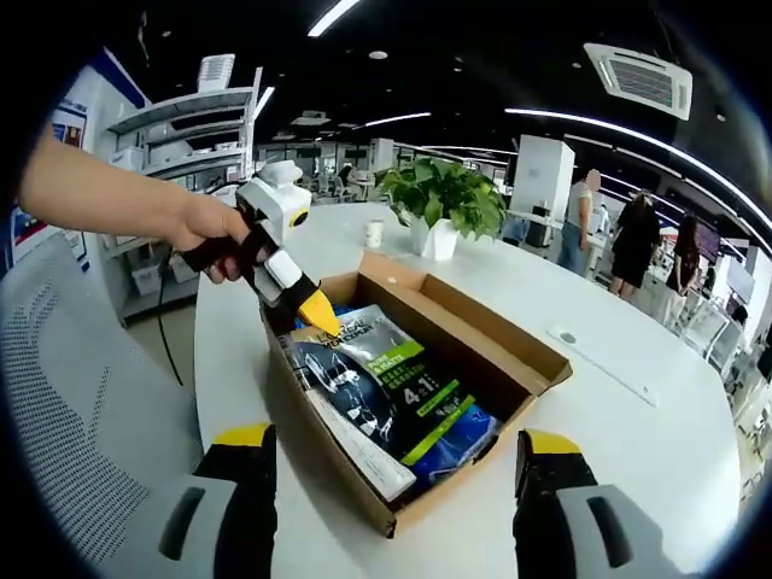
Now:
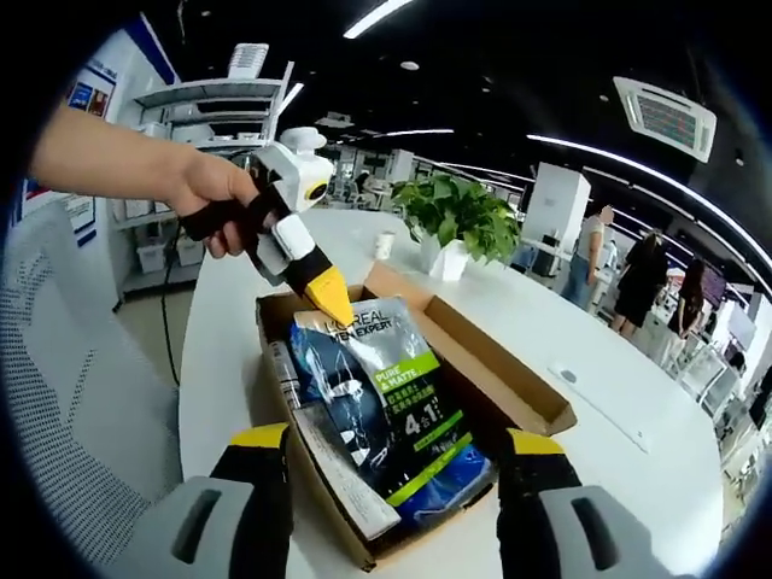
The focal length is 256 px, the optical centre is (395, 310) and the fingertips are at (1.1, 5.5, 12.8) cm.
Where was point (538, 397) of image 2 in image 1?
[538, 358]
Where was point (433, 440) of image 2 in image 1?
[435, 406]
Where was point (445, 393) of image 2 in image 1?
[439, 365]
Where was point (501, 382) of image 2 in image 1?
[500, 348]
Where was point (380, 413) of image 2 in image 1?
[378, 391]
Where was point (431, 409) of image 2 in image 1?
[425, 381]
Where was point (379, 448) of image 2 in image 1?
[384, 418]
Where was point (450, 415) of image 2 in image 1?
[446, 384]
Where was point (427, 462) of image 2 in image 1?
[434, 424]
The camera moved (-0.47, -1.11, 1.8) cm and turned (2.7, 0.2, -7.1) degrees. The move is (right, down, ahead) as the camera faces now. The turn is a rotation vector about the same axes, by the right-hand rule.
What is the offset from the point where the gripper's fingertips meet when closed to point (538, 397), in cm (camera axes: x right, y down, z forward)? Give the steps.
In image 1: (538, 358)
Lens distortion: too large to triangulate
Depth by eye ≈ 29.8 cm
Right of the camera ≈ 19.7 cm
Down from the camera ≈ 11.9 cm
Offset = (right, down, depth) − fingertips = (19.7, 11.9, 29.8) − (1.1, 5.5, 12.8) = (18.6, 6.4, 17.0) cm
Between the fingers? no
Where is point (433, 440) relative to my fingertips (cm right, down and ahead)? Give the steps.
In image 1: (435, 406)
Lens distortion: too large to triangulate
Depth by eye ≈ 18.6 cm
Right of the camera ≈ 3.1 cm
Down from the camera ≈ 10.5 cm
Offset = (right, down, depth) − fingertips = (3.1, 10.5, 18.6) − (1.1, 5.5, 12.8) = (2.0, 5.0, 5.8) cm
Between the fingers? no
